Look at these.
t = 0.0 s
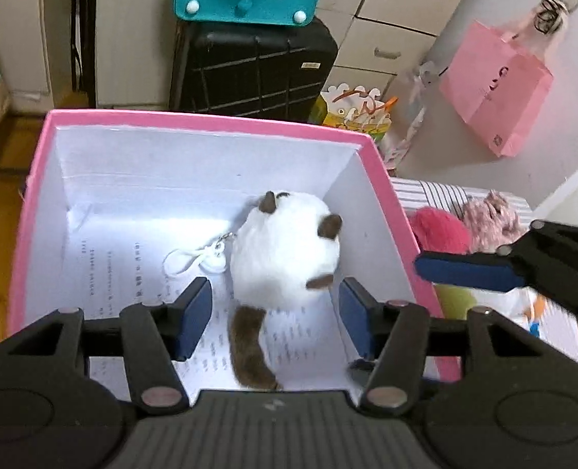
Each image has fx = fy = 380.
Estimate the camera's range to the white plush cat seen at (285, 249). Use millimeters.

Estimated at 239 millimetres.

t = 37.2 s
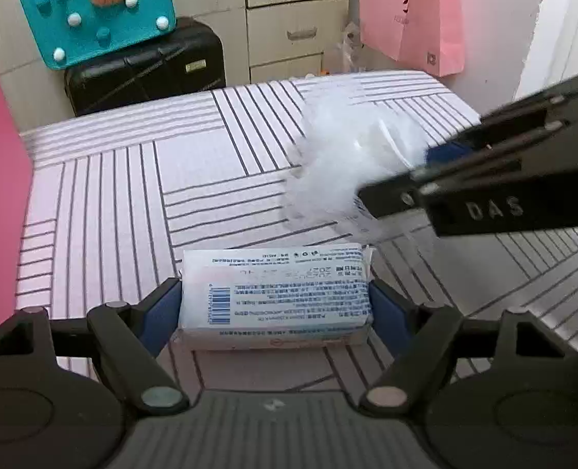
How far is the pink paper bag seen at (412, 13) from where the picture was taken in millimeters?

Looks like 724 millimetres.

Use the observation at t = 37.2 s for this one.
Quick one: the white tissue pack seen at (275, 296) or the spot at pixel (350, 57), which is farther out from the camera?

Farther: the spot at pixel (350, 57)

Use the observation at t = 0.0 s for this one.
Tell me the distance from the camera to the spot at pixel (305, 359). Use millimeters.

Roughly 269 millimetres from the viewpoint.

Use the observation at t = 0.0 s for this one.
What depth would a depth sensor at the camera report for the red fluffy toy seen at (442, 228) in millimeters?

I'd estimate 346 millimetres.

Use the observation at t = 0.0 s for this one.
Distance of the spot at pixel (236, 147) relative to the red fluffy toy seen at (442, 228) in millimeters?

I'd say 218 millimetres.

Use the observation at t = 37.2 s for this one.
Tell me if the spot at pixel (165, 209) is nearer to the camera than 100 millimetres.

no

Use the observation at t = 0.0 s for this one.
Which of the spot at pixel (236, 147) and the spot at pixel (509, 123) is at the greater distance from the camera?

It would be the spot at pixel (509, 123).

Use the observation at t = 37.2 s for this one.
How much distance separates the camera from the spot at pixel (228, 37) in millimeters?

It's 952 millimetres away.

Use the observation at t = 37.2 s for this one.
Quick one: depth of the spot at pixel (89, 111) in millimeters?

Close to 694 millimetres.

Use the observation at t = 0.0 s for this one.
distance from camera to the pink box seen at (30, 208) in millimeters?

Depth: 155 millimetres.

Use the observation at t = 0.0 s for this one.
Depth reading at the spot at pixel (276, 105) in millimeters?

Around 879 millimetres.

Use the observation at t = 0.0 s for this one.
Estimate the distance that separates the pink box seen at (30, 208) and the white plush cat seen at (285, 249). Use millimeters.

Around 149 millimetres, point to point.

